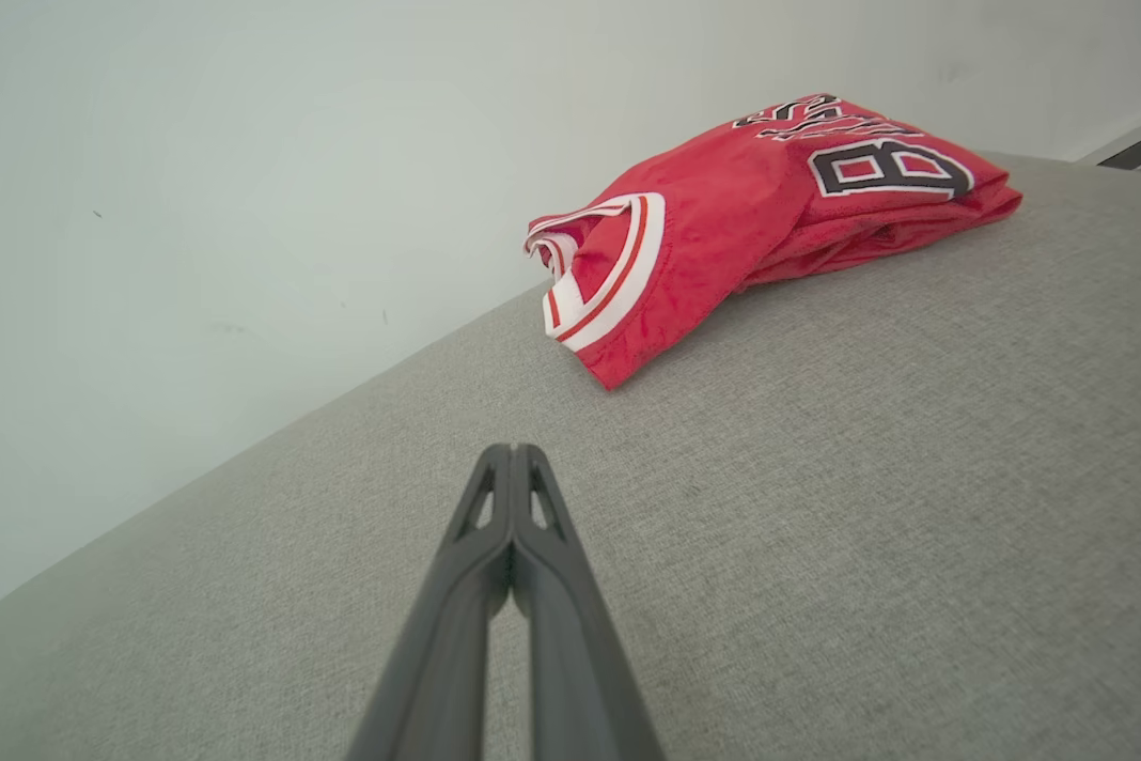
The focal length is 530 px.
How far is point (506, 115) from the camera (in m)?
0.536
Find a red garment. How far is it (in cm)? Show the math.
Location: (815, 188)
Edge pixels: (543, 310), (937, 138)
Size in pixels = sqrt((937 - 543)^2 + (310 - 138)^2) = 430 px
Actual size ≈ 19.5 cm
Distance = focal length * actual size / size in pixels = 530 * 19.5 / 430 = 24.0 cm
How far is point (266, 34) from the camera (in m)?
0.466
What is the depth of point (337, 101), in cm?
50.5
